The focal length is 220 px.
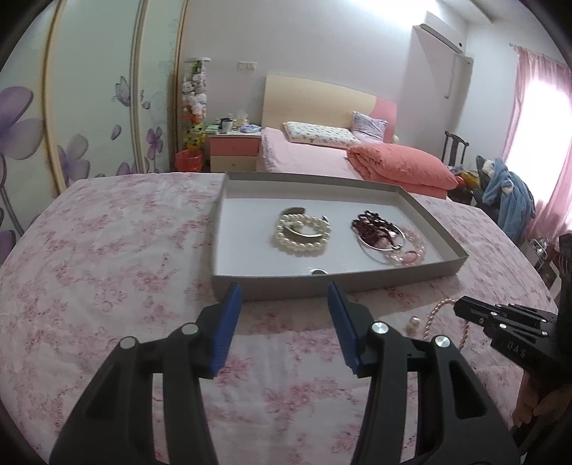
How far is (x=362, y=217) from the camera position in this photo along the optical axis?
0.311 metres

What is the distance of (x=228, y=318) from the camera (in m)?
0.089

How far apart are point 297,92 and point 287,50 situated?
0.475 m

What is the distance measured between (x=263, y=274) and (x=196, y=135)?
197.7cm

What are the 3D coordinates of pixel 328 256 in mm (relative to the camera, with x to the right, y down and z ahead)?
(50, 27, 248)

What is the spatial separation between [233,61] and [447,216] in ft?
7.112

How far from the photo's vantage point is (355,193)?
1.227 feet

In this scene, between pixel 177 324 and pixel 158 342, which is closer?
pixel 158 342

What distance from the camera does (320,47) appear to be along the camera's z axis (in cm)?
158.1

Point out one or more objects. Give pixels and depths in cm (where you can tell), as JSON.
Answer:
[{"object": "floral wardrobe", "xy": [89, 107]}, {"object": "white pearl bracelet", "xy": [302, 236]}, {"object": "coral quilt", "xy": [404, 168], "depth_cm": 113.3}, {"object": "nightstand", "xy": [234, 152], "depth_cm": 183.0}, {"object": "pink pearl necklace", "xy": [434, 317]}, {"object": "pink bead bracelet", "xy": [411, 250]}]

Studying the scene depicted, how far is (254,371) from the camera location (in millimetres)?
137

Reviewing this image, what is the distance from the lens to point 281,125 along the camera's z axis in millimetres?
1997

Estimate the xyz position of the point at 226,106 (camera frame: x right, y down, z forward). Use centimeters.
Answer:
(-57.6, -125.0, 185.3)

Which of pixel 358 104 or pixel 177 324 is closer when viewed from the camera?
pixel 177 324

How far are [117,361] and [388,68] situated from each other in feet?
9.206

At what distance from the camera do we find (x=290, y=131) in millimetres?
1751

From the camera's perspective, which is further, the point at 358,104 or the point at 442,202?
the point at 358,104

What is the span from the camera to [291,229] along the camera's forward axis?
275 mm
